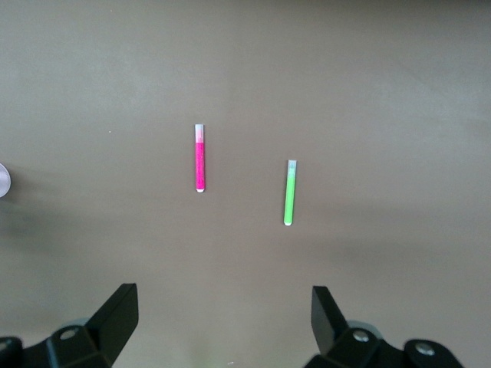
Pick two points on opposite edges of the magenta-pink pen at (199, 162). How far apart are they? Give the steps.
True size ≈ 13.3 cm
Opposite edges: (199, 124), (199, 192)
Apparent size = 192 − 124 = 68 px
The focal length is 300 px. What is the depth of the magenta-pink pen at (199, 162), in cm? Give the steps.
Distance = focal length × true size / apparent size = 300 × 13.3 / 68 = 58.7 cm
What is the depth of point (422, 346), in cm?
9.6
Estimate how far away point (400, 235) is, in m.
0.615
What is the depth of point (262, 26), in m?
0.547
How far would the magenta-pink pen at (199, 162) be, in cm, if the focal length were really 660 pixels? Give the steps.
Distance = focal length × true size / apparent size = 660 × 13.3 / 68 = 129.1 cm
